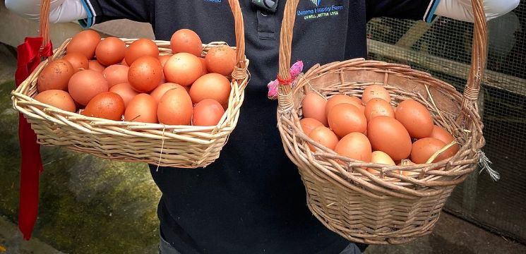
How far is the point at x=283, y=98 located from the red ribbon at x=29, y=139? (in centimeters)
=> 31.2 cm
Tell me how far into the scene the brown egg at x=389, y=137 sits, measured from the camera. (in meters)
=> 0.865 m
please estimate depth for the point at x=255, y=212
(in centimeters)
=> 102.0 cm
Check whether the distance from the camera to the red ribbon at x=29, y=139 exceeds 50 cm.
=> yep
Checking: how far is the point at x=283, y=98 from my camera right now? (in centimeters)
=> 84.0 cm
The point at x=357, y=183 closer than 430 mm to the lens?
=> nope
